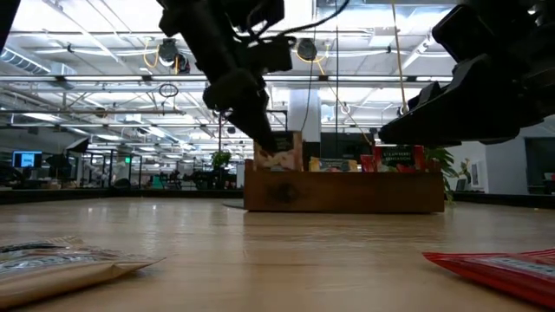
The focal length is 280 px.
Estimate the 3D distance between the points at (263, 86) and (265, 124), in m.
0.09
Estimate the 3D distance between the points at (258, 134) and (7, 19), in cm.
39.3
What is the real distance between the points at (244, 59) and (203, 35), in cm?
5.8
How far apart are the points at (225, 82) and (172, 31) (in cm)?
15.3
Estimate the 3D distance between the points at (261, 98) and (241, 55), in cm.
5.6
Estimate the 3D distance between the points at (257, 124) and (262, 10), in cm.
14.3
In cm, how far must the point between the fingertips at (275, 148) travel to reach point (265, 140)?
1.8
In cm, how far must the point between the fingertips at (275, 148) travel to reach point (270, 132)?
2.5
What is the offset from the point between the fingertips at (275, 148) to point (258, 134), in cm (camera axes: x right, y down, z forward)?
-2.1, -1.8, -1.3
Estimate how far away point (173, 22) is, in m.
0.35
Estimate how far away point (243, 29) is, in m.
0.39
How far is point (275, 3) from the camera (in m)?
0.36
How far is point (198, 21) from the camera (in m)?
0.34
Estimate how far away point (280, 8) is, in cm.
37.0
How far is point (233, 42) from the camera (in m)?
0.34
